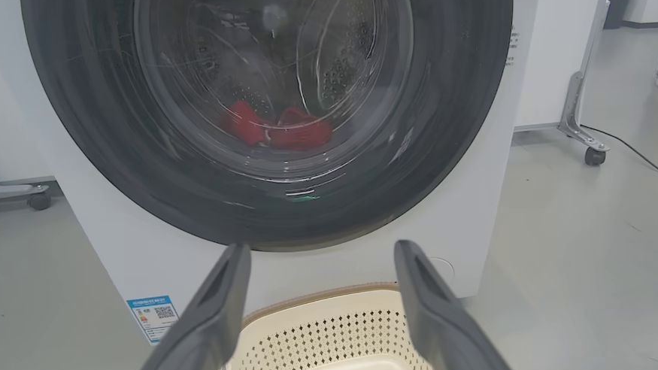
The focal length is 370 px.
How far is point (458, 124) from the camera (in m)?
0.402
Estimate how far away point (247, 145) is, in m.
0.460
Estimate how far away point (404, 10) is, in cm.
38.2
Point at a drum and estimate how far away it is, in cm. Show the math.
Location: (346, 59)
Opposite edges: (140, 51), (409, 54)
Span in the image = √((409 − 140)² + (54 − 51)²) = 269 px
Physical span ≈ 28.9 cm
Depth = focal length × physical span ÷ span in the image = 370 × 28.9 ÷ 269 = 39.8 cm
